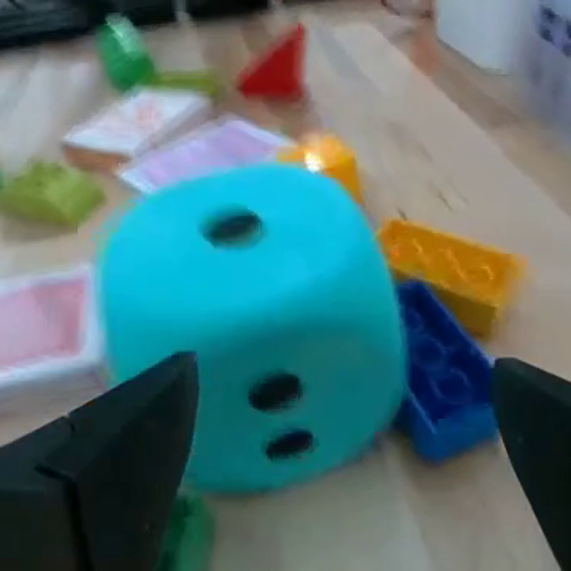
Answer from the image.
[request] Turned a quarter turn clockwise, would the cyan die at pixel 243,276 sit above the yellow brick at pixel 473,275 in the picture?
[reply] yes
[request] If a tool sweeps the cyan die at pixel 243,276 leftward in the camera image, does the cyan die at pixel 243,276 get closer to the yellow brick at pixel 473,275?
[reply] no
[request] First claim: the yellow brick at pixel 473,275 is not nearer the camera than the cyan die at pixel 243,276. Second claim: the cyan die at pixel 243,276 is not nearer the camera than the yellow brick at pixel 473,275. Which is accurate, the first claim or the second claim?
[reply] the first claim
